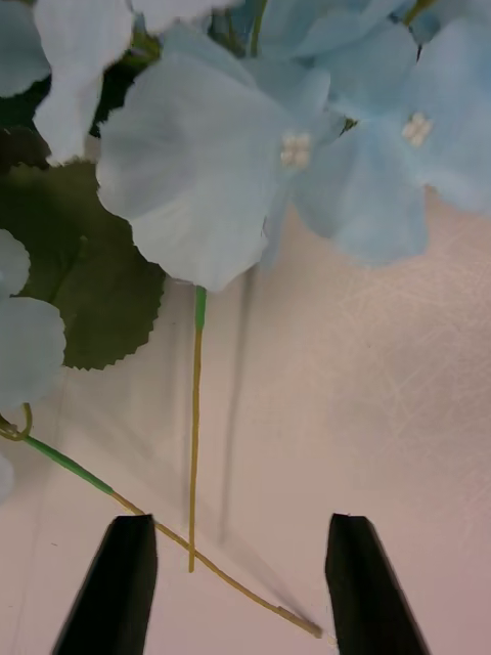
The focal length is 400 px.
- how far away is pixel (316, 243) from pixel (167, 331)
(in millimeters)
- 77 mm
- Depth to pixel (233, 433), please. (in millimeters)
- 200 mm
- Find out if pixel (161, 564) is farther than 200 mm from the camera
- yep
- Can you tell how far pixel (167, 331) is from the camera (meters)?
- 0.185 m
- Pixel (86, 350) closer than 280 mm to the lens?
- yep
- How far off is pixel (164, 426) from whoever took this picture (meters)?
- 0.204 m
